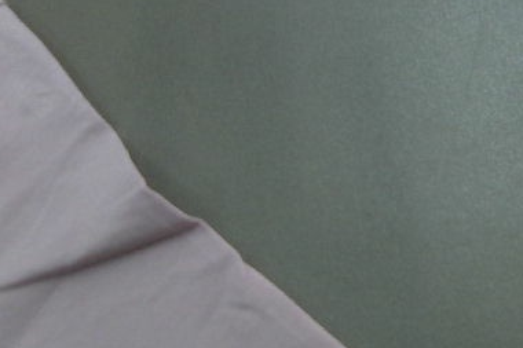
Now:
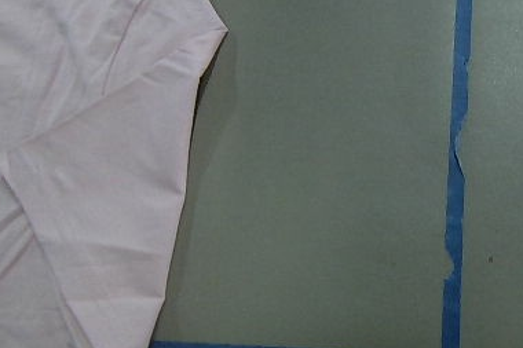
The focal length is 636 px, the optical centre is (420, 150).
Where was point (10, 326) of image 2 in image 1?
out of view
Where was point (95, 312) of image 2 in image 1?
out of view
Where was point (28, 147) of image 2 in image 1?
out of view
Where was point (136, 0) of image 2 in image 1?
out of view
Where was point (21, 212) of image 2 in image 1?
out of view
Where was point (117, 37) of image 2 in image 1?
out of view
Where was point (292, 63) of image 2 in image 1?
[261, 186]
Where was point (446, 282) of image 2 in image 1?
out of view
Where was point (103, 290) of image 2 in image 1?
out of view
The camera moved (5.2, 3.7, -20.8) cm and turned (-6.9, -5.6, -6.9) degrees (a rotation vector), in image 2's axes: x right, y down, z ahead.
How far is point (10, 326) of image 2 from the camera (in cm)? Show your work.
In image 1: out of view, so can't triangulate
Depth ≈ 36.4 cm
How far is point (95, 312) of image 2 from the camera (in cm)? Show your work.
In image 1: out of view, so can't triangulate
Depth ≈ 34.8 cm
